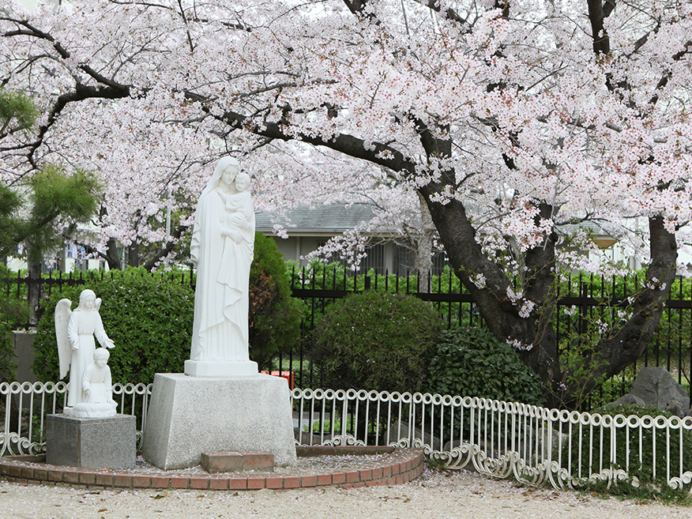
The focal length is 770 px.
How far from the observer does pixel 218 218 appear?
7209 mm

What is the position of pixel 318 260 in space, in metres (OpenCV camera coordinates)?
(-0.58, 0.02, 16.56)

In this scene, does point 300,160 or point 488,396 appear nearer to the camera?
point 488,396

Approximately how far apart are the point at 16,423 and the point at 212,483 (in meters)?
3.34

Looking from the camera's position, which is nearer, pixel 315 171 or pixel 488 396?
pixel 488 396

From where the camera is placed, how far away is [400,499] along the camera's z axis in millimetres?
6219

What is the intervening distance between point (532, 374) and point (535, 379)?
8 centimetres

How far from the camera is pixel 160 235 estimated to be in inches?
637

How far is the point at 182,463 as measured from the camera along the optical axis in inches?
263

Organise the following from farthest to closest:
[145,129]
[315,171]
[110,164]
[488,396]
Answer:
[315,171] → [110,164] → [145,129] → [488,396]

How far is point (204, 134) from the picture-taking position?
10.3m

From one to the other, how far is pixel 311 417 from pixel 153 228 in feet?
38.3

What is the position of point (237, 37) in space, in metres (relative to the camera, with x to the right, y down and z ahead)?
(-1.38, -2.83, 9.85)

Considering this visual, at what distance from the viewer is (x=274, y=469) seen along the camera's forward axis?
269 inches

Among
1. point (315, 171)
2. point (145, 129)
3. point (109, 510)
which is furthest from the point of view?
point (315, 171)

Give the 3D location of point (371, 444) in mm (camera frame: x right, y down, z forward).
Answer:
(285, 2053, 8604)

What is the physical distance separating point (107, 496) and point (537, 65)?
22.1 feet

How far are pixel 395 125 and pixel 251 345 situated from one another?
307 centimetres

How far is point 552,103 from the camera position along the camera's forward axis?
26.7 ft

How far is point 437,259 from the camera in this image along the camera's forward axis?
69.3 feet

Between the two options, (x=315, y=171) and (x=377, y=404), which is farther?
(x=315, y=171)

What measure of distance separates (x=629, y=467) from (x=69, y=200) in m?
5.83

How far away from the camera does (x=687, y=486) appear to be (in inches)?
250
